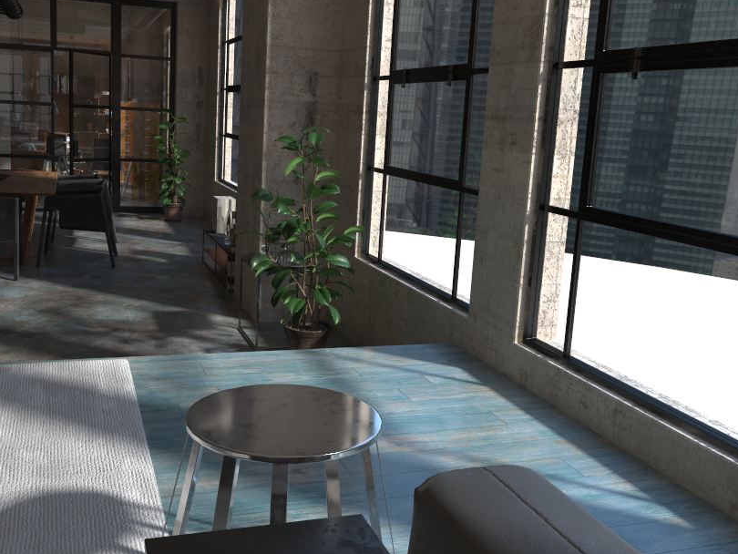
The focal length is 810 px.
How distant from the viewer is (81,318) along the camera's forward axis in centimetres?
608

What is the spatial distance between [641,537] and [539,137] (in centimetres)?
184

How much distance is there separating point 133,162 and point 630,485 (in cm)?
1052

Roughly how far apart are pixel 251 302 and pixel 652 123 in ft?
13.3

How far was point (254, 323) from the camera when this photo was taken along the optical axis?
6232 millimetres

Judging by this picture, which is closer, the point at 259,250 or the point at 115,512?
the point at 115,512

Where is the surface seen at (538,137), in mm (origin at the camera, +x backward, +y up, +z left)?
(-3612, 625, -754)

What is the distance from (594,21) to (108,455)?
8.18ft

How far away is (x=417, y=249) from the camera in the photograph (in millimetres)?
4968

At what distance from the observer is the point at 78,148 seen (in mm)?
11268

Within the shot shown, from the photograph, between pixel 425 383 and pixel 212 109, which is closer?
pixel 425 383

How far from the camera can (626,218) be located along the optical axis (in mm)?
3115

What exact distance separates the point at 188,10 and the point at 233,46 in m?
1.81

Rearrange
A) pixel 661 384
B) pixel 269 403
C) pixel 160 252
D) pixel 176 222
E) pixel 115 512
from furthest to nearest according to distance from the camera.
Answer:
pixel 176 222
pixel 160 252
pixel 661 384
pixel 115 512
pixel 269 403

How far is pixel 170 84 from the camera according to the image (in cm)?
1194

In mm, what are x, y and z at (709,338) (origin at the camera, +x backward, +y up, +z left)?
(-2743, -205, -1140)

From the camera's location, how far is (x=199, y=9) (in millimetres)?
11647

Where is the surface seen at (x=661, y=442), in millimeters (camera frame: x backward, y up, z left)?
(-2867, -578, -1021)

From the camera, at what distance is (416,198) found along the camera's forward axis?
16.3 ft

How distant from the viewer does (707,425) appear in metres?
2.76

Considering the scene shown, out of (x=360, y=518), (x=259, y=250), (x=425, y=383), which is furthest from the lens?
(x=259, y=250)

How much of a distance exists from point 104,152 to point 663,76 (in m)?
10.2

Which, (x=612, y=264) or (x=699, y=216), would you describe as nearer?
(x=699, y=216)
